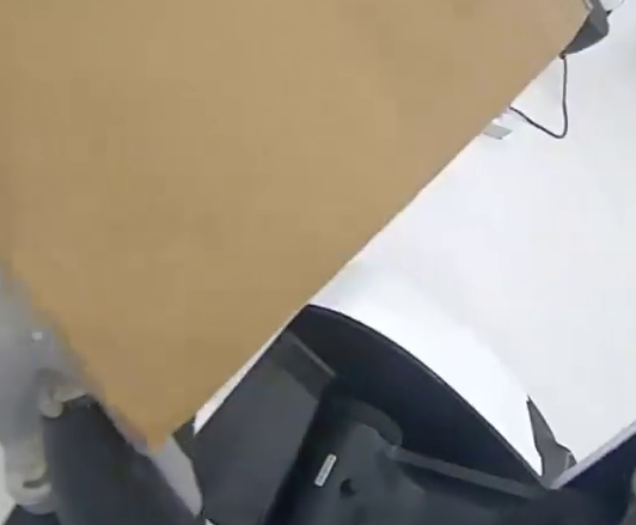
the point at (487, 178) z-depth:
5.9 ft
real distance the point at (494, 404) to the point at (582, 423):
4.3 ft
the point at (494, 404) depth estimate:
2.7 ft
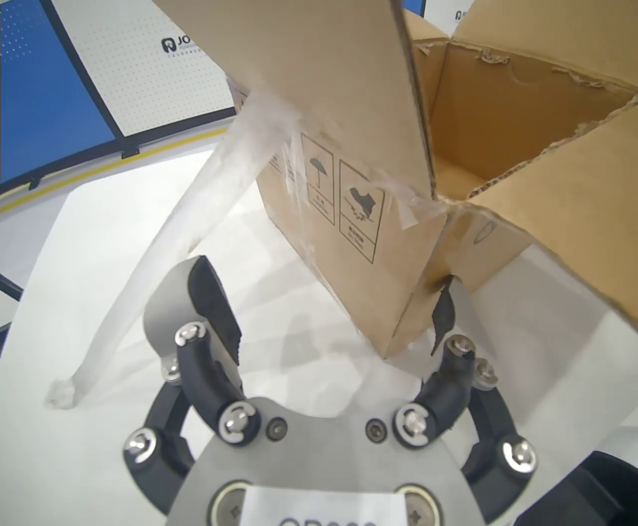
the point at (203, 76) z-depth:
5.8 ft
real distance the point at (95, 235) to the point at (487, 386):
1.5 ft
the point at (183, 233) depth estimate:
0.5 ft
